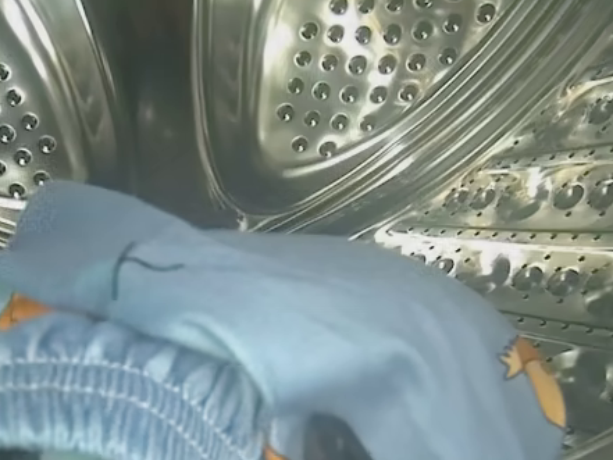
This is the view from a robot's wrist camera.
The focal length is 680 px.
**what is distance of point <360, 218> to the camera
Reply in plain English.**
I'd say 36.6 cm.

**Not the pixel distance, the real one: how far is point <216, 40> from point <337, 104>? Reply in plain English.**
Just about 7.1 cm.

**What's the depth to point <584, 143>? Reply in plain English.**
Roughly 32.0 cm.

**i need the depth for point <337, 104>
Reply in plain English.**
It's about 35.8 cm away.

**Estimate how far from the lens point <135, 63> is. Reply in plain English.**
Roughly 32.5 cm from the viewpoint.

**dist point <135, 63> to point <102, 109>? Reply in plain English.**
approx 2.9 cm

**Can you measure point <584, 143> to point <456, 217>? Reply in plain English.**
Somewhere around 6.2 cm.

